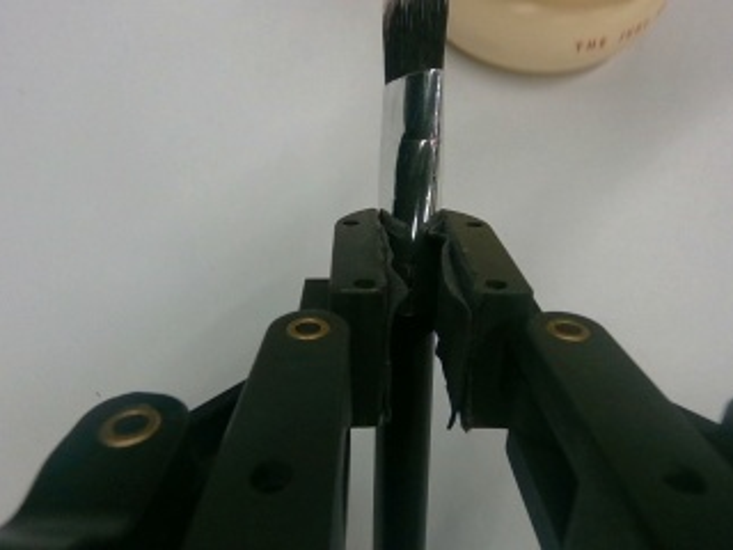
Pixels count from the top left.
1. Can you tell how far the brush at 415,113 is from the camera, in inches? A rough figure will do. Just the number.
4
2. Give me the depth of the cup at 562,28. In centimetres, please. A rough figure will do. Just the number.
17
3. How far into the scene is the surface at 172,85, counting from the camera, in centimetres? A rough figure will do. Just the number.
19
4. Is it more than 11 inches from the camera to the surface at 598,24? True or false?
False
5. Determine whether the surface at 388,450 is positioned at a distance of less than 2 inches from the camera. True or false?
False
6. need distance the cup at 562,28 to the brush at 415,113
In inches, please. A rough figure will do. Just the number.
4
